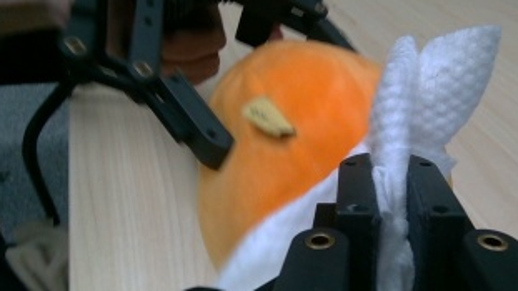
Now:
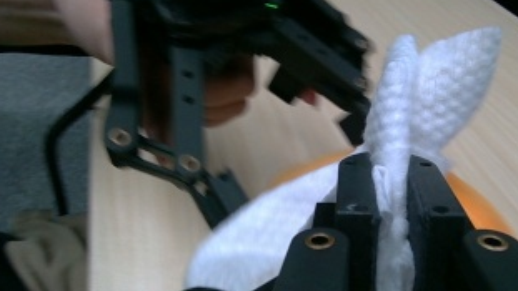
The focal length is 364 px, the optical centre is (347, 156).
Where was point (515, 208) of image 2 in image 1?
[509, 156]
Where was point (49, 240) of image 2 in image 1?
[47, 244]
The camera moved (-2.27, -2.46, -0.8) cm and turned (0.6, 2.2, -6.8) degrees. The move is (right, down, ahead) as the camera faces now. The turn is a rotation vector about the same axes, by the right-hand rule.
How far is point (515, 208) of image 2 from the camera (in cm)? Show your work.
Match in image 1: (509, 156)
Lens distortion: small
With the camera's turn undone = (509, 156) rotated by (-0.6, -2.2, 6.8) degrees = (491, 178)
Disparity in y = 178 - 208 = -30 px
Pixels from centre = 178 - 156 = 22 px
Depth = (focal length × move down - pixels from centre × move ahead) / disparity = (364 × (-2.46) - 22 × (-0.8)) / (-30) = (-895.44 - (-17.6)) / (-30) = -877.84 / (-30) = 29.3 cm
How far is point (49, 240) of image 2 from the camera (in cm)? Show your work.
Match in image 1: (47, 244)
Lens distortion: small
With the camera's turn undone = (47, 244) rotated by (-0.6, -2.2, 6.8) degrees = (13, 213)
Disparity in x = 13 - 49 = -36 px
Pixels from centre = 13 - 347 = -334 px
Depth = (focal length × move right - pixels from centre × move ahead) / disparity = (364 × (-2.27) - (-334) × (-0.8)) / (-36) = (-826.28 - 267.2) / (-36) = -1093.48 / (-36) = 30.4 cm
